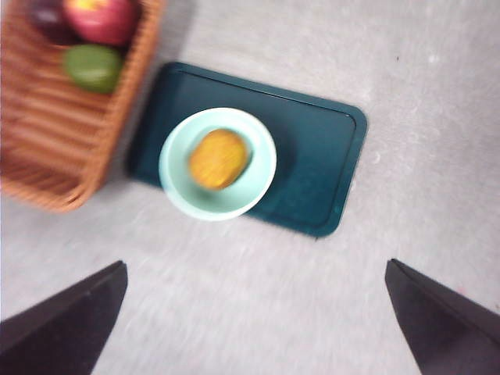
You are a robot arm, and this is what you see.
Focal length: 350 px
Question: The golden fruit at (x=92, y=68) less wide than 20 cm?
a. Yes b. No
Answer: a

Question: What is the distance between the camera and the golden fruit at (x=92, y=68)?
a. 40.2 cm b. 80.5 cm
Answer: a

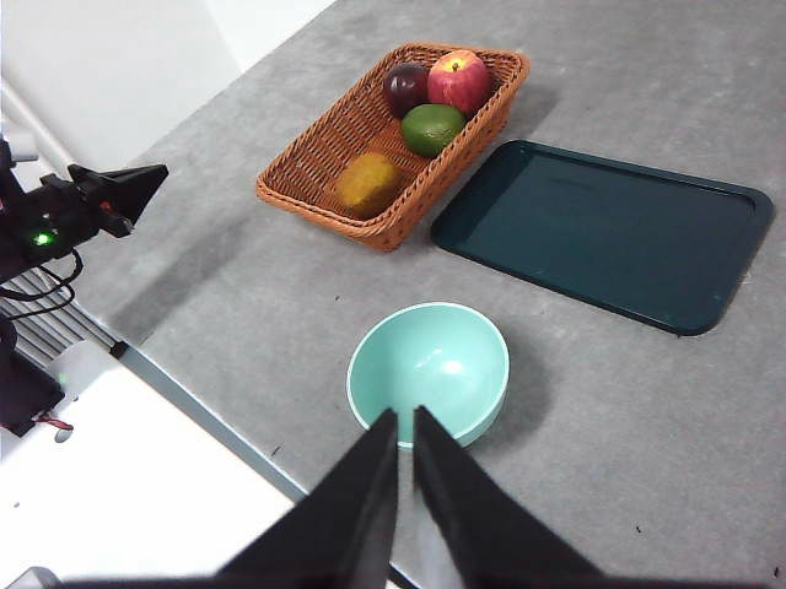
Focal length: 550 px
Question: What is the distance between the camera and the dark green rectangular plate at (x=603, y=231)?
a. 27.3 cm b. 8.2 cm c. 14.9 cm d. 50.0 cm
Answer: d

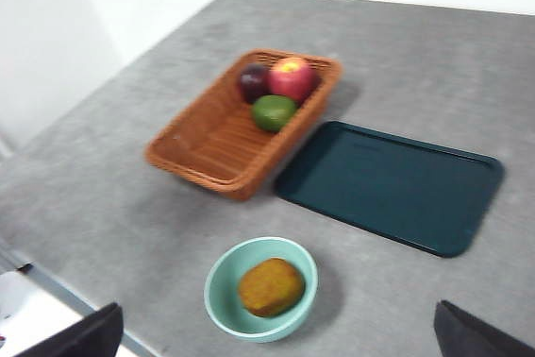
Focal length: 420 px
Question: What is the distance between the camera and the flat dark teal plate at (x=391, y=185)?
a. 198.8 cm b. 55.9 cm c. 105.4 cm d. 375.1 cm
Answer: b

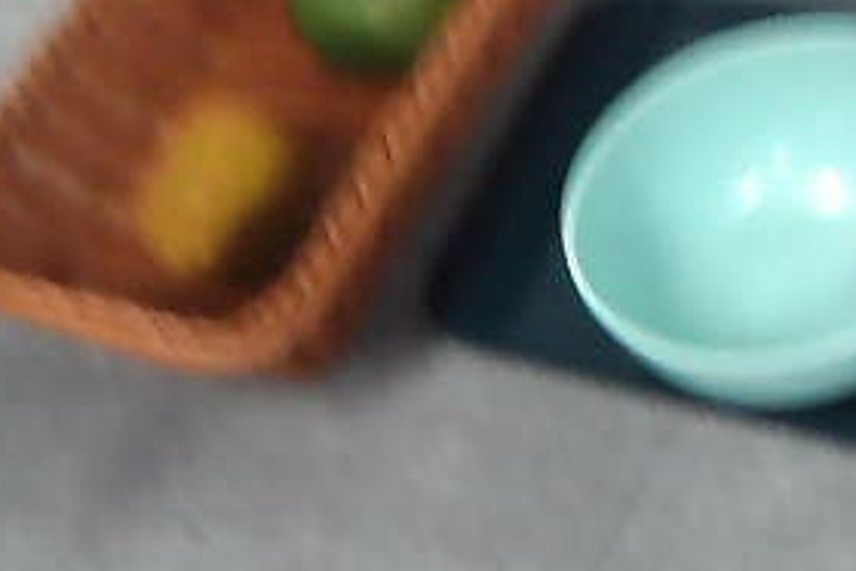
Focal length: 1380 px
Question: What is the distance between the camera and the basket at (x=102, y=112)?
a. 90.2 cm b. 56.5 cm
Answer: b

